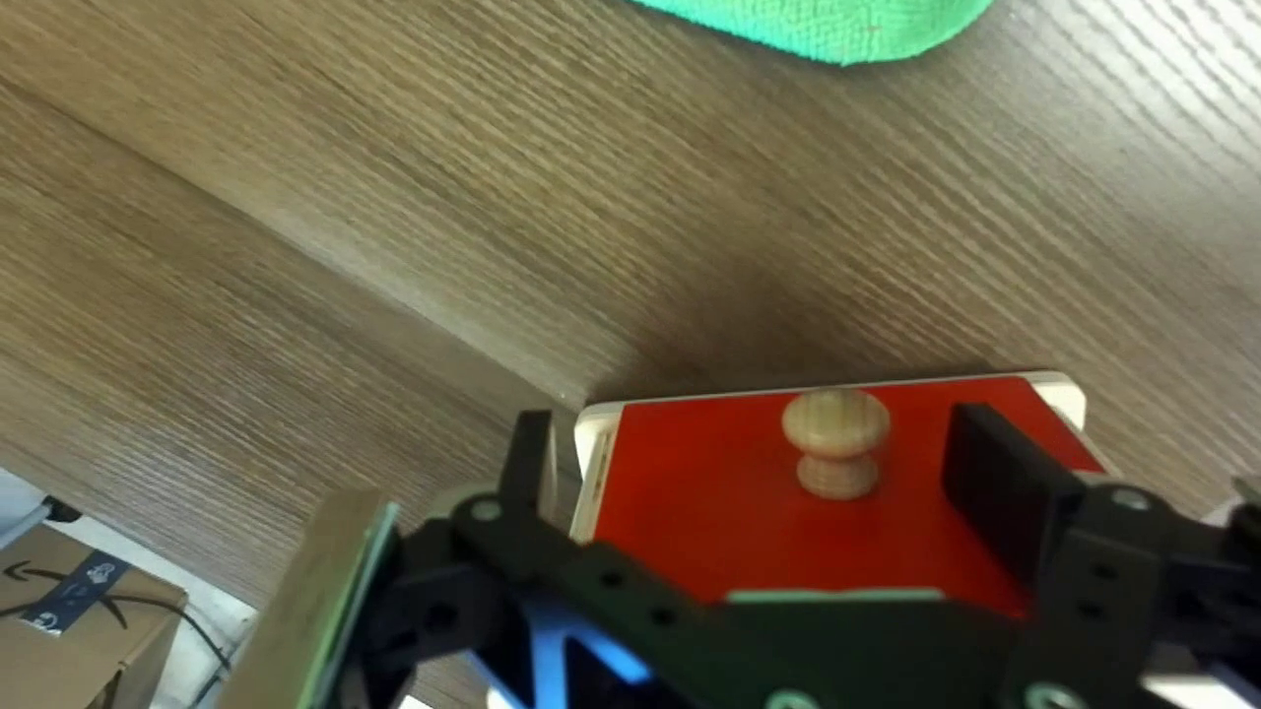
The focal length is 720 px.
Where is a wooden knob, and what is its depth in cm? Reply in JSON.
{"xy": [833, 421], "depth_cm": 16.7}
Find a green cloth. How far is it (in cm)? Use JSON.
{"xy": [833, 31], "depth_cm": 17.6}
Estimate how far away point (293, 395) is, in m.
0.252
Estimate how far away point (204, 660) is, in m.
1.621
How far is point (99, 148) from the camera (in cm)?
22.3
